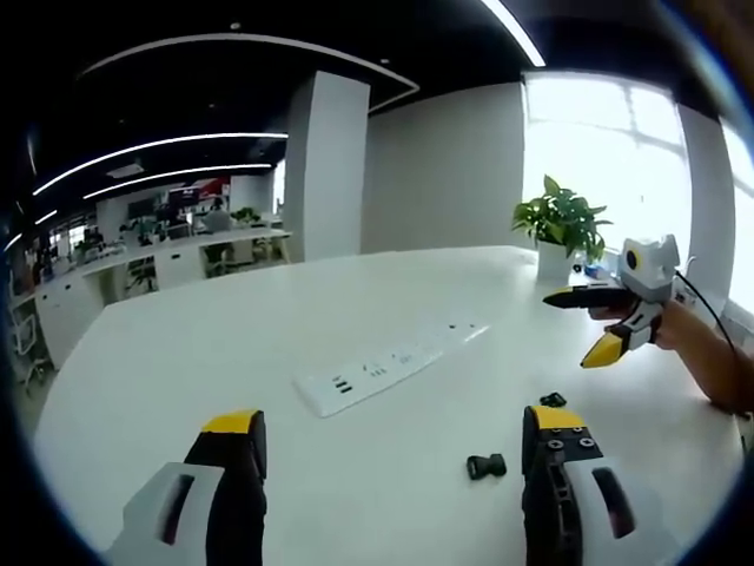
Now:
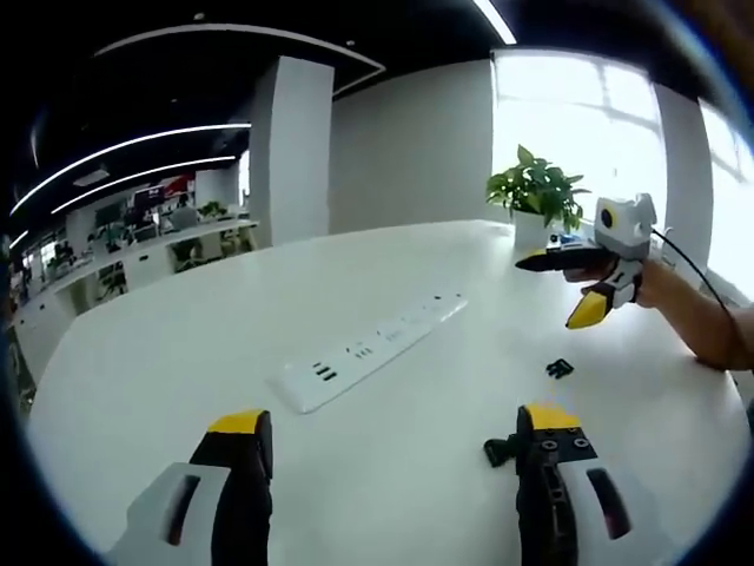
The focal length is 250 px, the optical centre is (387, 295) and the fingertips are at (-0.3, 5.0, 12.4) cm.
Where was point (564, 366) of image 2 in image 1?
[558, 398]
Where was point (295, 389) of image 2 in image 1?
[315, 396]
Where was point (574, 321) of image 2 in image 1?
[589, 360]
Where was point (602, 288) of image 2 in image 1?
[620, 329]
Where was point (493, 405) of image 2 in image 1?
[498, 429]
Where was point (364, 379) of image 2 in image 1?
[378, 393]
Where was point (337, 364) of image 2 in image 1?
[353, 380]
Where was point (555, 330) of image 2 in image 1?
[571, 368]
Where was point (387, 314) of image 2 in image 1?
[403, 338]
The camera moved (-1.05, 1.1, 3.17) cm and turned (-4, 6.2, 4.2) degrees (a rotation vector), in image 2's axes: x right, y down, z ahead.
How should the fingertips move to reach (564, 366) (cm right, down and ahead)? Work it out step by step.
Same point in image 1: (558, 398)
Lens distortion: too large to triangulate
Depth ≈ 19.6 cm
Right of the camera ≈ 17.6 cm
Down from the camera ≈ 7.0 cm
From the fingertips = (right, down, depth) − fingertips = (17.6, 7.0, 19.6) − (-0.3, 5.0, 12.4) = (17.9, 2.0, 7.2) cm
Between the fingers? no
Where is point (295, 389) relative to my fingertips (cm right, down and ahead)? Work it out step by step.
Same point in image 1: (315, 396)
Lens distortion: small
Corrected for the turn = (315, 396) rotated by (4, -6.2, -4.2) degrees = (294, 385)
Parallax in y = 385 − 389 = -4 px, too small to triangulate
Depth ≈ 18.2 cm
Right of the camera ≈ -7.5 cm
Down from the camera ≈ 7.6 cm
From the fingertips = (right, down, depth) − fingertips = (-7.5, 7.6, 18.2) − (-0.3, 5.0, 12.4) = (-7.2, 2.6, 5.8) cm
Between the fingers? no
